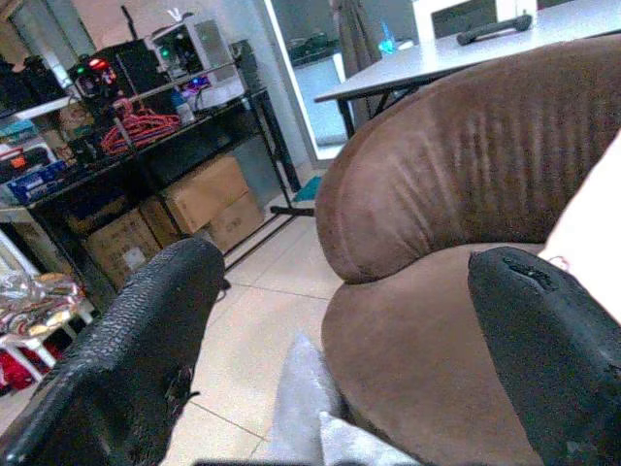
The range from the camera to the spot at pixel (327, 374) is 0.761 metres.
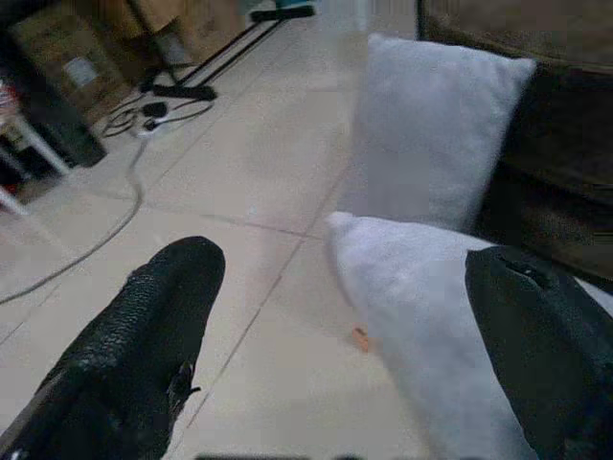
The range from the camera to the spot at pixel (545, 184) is 0.483 metres.
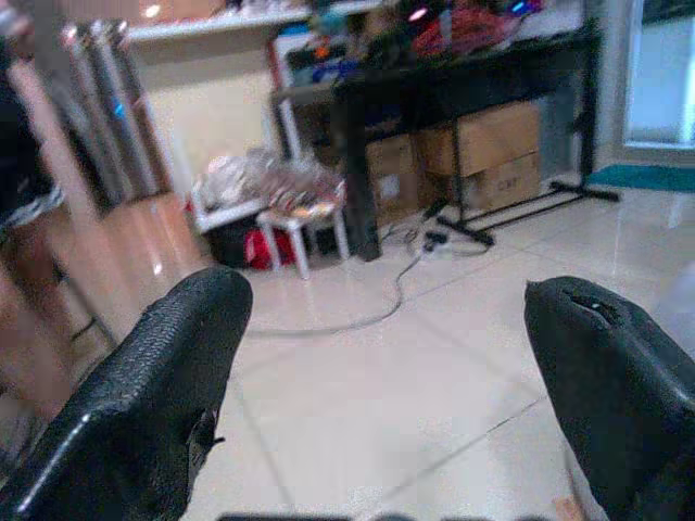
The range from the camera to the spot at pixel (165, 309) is 0.075 metres.
